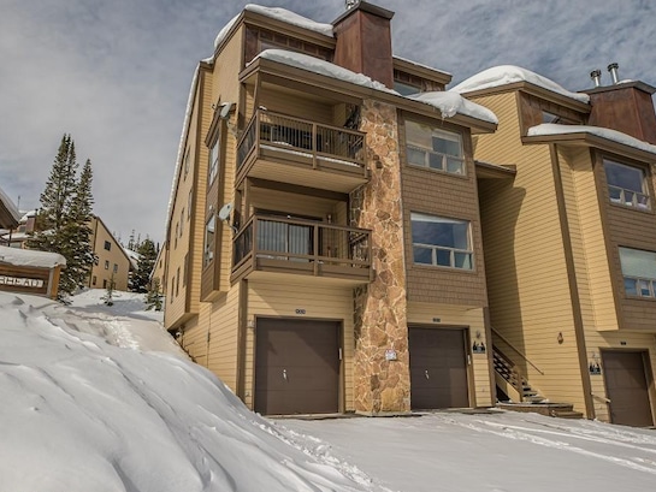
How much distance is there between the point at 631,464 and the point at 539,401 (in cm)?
759

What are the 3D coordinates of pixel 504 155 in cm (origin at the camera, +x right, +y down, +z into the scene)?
(700, -358, 1848)

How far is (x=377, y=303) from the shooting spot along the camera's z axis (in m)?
12.6

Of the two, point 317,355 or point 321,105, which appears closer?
point 317,355

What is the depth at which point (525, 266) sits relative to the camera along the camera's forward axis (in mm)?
16949

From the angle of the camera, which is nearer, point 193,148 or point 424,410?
point 424,410

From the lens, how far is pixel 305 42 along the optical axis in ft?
54.1

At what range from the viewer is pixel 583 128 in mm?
16601

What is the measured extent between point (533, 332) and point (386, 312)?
22.1 ft

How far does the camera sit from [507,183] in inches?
717

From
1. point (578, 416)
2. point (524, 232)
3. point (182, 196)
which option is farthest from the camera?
point (182, 196)

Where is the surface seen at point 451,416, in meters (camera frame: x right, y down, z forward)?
(3.16, 4.38, 11.80)

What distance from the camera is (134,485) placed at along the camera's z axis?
2.99 metres

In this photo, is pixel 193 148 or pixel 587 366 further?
pixel 193 148

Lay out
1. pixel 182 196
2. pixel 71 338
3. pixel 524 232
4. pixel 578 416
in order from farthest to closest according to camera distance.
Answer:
pixel 182 196 → pixel 524 232 → pixel 578 416 → pixel 71 338

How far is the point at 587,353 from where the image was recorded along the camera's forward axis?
1504 cm

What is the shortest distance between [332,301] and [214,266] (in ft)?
11.6

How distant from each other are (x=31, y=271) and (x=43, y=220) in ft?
75.1

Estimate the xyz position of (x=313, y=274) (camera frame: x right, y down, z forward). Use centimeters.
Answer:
(-39, 76, 1189)

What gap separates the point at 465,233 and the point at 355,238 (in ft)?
12.7

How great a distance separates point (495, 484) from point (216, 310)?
1004 cm

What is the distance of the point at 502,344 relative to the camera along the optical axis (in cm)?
1720

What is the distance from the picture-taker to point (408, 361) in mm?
12722
